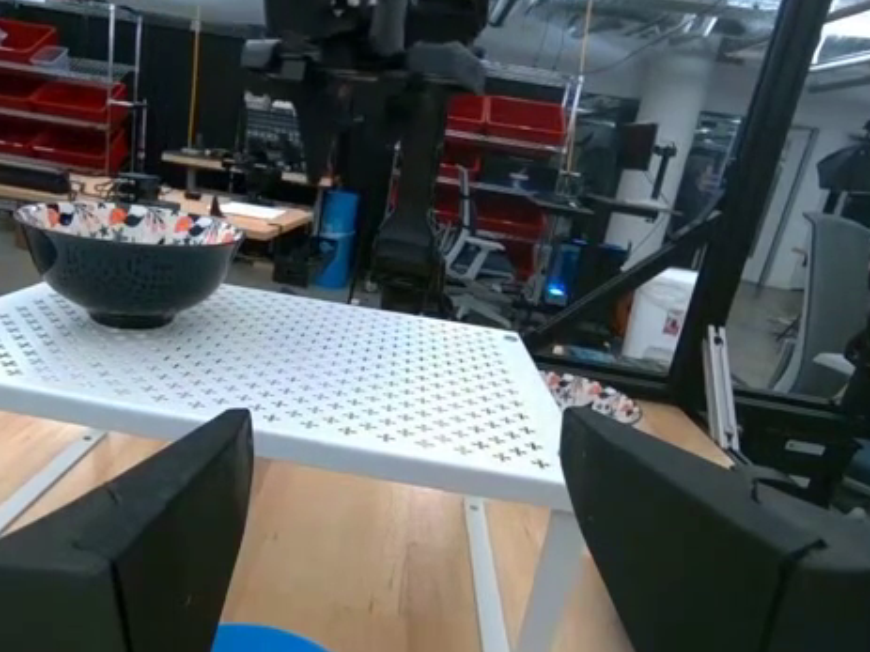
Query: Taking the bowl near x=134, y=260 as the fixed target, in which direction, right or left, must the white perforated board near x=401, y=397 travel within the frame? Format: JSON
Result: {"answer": "left"}
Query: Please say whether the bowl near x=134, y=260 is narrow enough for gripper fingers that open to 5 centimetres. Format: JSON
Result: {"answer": false}
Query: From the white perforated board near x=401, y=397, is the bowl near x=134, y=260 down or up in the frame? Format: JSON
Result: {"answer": "up"}
